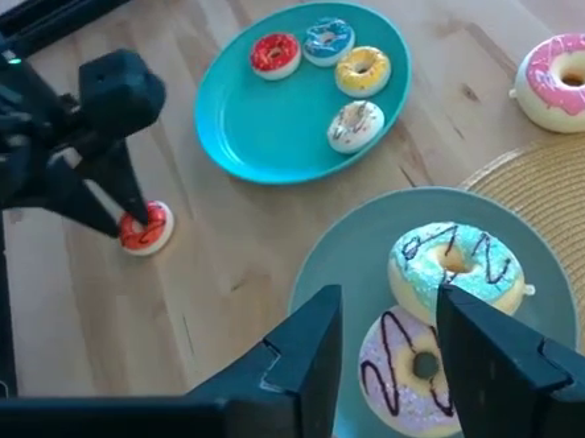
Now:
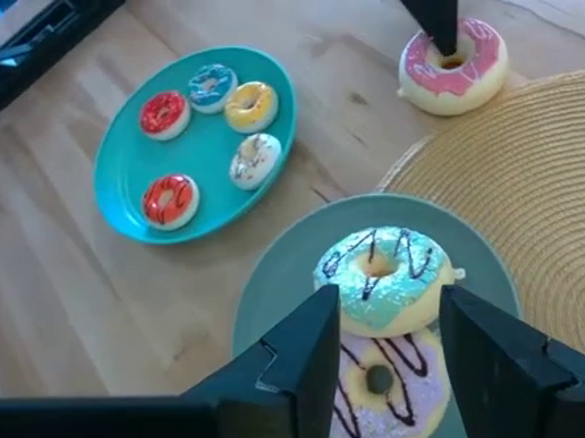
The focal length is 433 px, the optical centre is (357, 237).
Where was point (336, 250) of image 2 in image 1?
[416, 234]
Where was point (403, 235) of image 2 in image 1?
[483, 238]
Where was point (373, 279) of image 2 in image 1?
[449, 273]
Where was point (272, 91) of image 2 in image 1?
[387, 62]
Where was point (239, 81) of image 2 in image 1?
[356, 42]
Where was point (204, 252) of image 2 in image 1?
[283, 198]
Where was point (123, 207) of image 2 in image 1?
[217, 134]
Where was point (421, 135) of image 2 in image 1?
[521, 144]
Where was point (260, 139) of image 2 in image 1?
[367, 107]
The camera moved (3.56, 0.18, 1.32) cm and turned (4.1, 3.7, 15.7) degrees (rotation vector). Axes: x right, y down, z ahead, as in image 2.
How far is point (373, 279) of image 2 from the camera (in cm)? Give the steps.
Match in image 1: (449, 273)
Lens distortion: small
Corrected for the turn = (449, 273) rotated by (-4.1, -3.7, -15.7) degrees = (431, 281)
Parallax in x = 431 - 373 = 58 px
Pixels from centre = 431 - 357 = 74 px
Depth = (focal length * move right - pixels from centre * move ahead) / parallax = (433 * 3.56 - 74 * 1.32) / 58 = (1541.48 - 97.68) / 58 = 1443.8 / 58 = 24.9 cm
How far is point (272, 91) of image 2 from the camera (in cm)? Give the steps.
Match in image 1: (387, 62)
Lens distortion: small
Corrected for the turn = (387, 62) rotated by (-4.1, -3.7, -15.7) degrees = (316, 99)
Parallax in x = 316 - 272 = 44 px
Pixels from centre = 316 - 357 = -41 px
Depth = (focal length * move right - pixels from centre * move ahead) / parallax = (433 * 3.56 - (-41) * 1.32) / 44 = (1541.48 - (-54.12)) / 44 = 1595.6 / 44 = 36.3 cm
